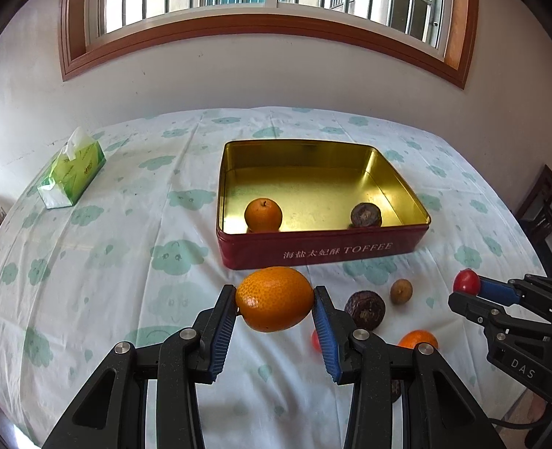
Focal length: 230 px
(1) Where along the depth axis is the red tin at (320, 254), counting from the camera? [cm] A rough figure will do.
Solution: About 22 cm
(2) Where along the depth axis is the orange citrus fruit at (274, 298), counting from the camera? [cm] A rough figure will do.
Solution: About 10 cm
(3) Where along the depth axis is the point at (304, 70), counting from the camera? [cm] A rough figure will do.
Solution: About 57 cm
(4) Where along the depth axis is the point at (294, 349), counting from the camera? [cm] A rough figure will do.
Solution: About 17 cm
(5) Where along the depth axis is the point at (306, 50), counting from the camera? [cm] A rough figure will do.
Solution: About 53 cm
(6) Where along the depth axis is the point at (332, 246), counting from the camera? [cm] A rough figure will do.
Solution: About 21 cm
